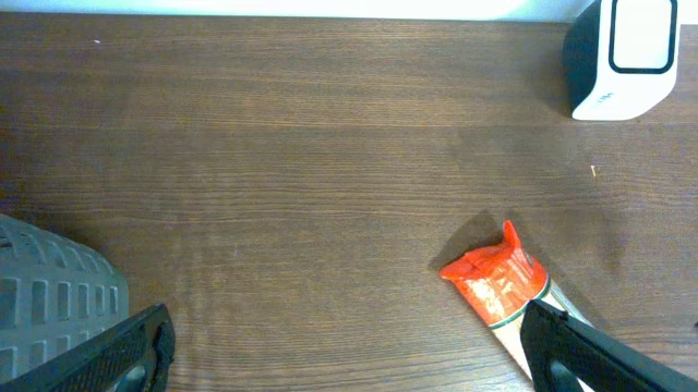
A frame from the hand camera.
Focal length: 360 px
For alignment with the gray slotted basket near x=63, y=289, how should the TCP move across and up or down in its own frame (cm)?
left by 18.9cm, down by 8.5cm

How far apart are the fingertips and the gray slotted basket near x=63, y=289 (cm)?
about 23.4cm

